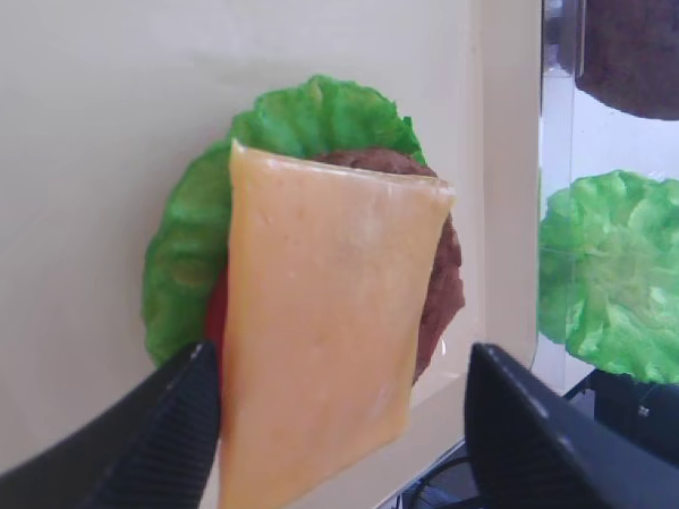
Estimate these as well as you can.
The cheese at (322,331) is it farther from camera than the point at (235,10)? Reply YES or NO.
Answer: NO
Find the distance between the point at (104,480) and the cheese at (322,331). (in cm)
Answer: 6.8
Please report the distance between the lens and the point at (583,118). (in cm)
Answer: 32.2
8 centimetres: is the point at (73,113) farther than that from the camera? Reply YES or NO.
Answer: YES
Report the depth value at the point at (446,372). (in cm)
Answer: 28.2
